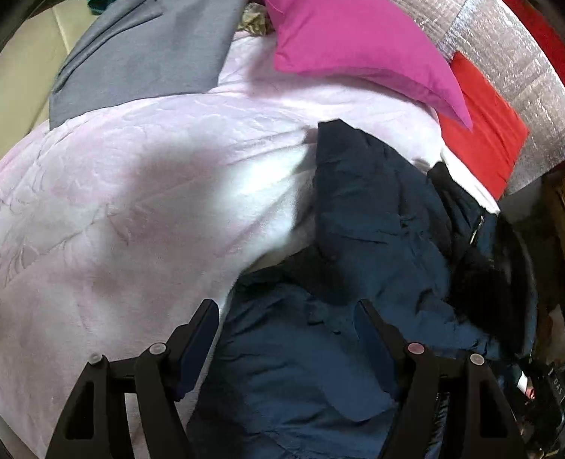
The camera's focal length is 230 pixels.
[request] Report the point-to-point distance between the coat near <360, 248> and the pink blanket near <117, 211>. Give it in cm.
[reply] 19.1 cm
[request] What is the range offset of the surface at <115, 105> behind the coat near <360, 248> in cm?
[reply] 5.5 cm
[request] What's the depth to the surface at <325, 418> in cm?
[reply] 11.4 cm
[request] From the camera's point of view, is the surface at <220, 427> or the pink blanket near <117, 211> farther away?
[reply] the pink blanket near <117, 211>
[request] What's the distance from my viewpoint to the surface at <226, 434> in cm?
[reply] 9.4 cm
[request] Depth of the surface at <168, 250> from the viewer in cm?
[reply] 15.2 cm
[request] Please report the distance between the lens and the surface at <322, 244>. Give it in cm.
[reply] 14.8 cm
